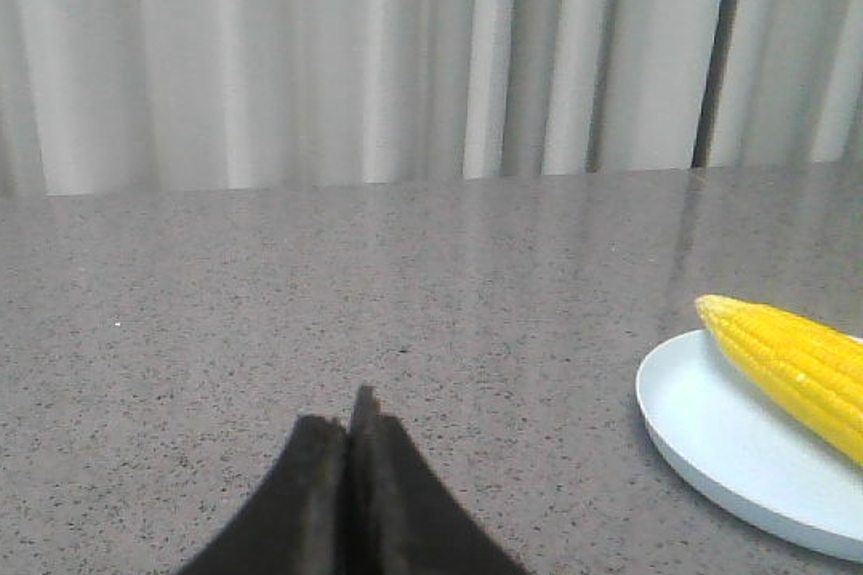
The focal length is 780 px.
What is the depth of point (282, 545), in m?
0.080
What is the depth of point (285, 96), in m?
0.766
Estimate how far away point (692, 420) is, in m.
0.409
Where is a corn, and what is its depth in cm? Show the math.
Position in the image: (796, 359)
Edge pixels: (769, 396), (820, 325)
Size in pixels = sqrt((820 - 769)**2 + (396 - 325)**2) = 87 px
Physical size ~ 4.5 cm
Distance = focal length * physical size / size in pixels = 780 * 4.5 / 87 = 40.3 cm
